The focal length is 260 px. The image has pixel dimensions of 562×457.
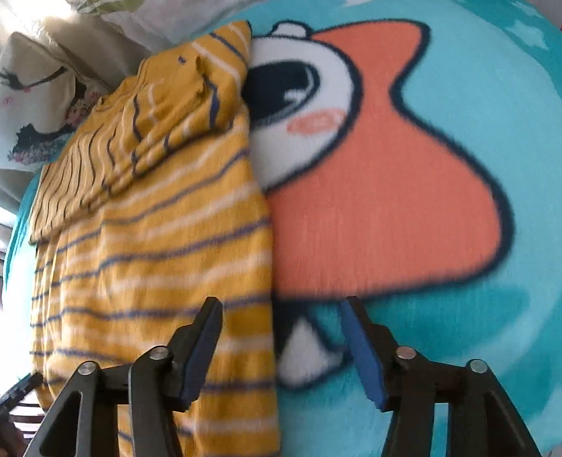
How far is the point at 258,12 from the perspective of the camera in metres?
0.241

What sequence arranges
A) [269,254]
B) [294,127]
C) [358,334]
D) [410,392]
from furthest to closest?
[294,127] > [269,254] > [358,334] > [410,392]

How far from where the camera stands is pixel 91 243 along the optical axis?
0.199m

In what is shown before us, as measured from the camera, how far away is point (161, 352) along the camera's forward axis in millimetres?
72

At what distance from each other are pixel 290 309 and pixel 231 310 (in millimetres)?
30

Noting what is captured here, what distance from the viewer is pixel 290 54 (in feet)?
0.638

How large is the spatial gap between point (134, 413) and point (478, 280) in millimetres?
140

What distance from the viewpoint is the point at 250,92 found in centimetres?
19.1

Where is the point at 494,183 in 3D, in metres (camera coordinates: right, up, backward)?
(0.114, 0.025, -0.103)

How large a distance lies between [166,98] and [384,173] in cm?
19.2

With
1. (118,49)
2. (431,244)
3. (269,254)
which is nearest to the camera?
(431,244)

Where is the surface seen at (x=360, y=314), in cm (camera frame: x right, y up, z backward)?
(3.1, -3.3, -9.4)

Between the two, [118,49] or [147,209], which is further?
[118,49]

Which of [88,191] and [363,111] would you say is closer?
[363,111]

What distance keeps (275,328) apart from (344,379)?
0.042 m

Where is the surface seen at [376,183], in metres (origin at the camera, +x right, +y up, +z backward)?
(0.050, 0.024, -0.129)

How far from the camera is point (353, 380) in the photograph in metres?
0.101

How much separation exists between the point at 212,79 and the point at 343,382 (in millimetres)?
220

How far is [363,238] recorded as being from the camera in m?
0.122

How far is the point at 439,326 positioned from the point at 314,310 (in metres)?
0.060

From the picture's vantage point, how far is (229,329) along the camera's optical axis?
0.123m

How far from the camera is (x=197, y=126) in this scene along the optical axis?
165mm

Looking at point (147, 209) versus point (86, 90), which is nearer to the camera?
point (147, 209)
